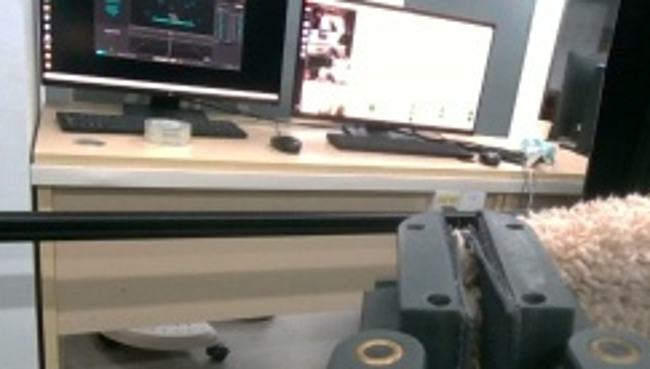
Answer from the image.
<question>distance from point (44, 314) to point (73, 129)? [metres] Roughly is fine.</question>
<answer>0.4</answer>
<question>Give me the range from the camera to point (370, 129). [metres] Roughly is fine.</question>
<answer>1.9</answer>
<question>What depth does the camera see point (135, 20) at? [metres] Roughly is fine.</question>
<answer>1.6</answer>
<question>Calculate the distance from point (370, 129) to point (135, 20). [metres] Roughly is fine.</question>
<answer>0.7</answer>
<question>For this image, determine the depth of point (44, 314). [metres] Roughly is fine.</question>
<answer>1.3</answer>
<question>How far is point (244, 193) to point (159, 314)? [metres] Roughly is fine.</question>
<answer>0.4</answer>
